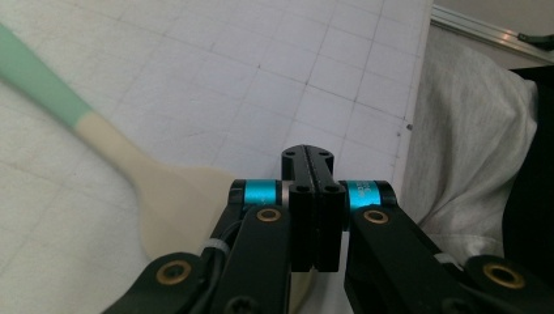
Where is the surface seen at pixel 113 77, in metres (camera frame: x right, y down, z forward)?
(-0.072, -0.035, 0.124)

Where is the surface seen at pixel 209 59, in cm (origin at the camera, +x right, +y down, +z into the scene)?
(-3.1, -4.5, 13.2)

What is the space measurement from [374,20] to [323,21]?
0.028 meters

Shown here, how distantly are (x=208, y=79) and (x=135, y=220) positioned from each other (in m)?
0.067

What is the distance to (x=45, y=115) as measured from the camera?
0.115 m

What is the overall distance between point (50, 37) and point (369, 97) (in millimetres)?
149

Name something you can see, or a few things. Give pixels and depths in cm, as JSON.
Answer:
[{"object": "spatula", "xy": [162, 196], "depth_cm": 10.7}]

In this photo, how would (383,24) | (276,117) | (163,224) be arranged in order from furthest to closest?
(383,24) > (276,117) > (163,224)

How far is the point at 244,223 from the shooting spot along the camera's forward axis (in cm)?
6.7

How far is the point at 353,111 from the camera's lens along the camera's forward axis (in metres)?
0.128

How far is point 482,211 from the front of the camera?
193 millimetres

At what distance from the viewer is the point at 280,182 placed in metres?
0.083

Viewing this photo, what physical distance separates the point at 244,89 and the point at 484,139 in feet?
0.584

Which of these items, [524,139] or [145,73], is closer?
[145,73]

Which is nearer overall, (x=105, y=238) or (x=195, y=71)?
(x=105, y=238)

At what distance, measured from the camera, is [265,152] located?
0.117 metres

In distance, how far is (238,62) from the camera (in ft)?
0.435

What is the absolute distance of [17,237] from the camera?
0.320 ft
